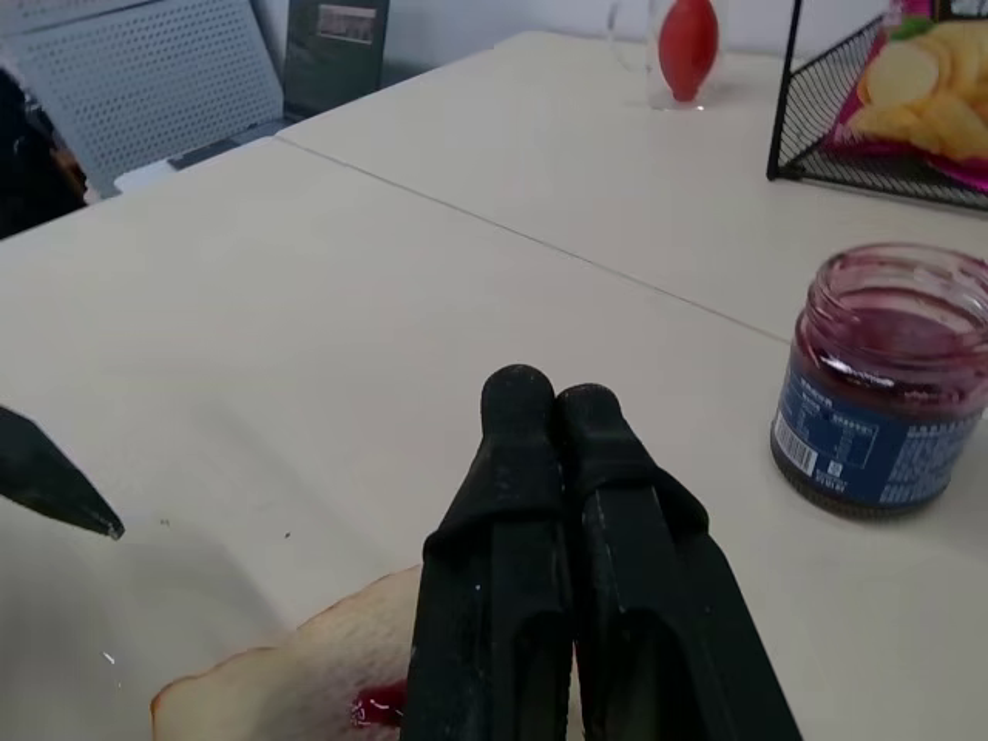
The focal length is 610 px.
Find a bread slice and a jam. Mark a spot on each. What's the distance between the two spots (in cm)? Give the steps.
Bread slice: at (294, 690), depth ≈ 18.0 cm
Jam: at (883, 400), depth ≈ 17.2 cm
Difference in the image plane ≈ 19.1 cm
Depth difference = 18.0 - 17.2 = 0.8 cm
Total distance = √(difference in the image plane² + depth difference²) = √(19.1² + 0.8²) = 19.1 cm
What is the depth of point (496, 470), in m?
0.073
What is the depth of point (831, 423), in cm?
18.7
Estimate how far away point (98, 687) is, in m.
0.203
